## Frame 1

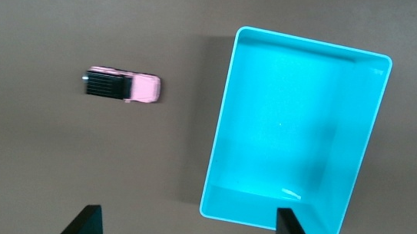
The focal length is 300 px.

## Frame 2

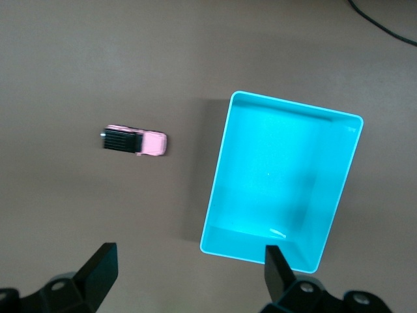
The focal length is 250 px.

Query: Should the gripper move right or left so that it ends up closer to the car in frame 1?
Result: left
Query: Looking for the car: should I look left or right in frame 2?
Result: left
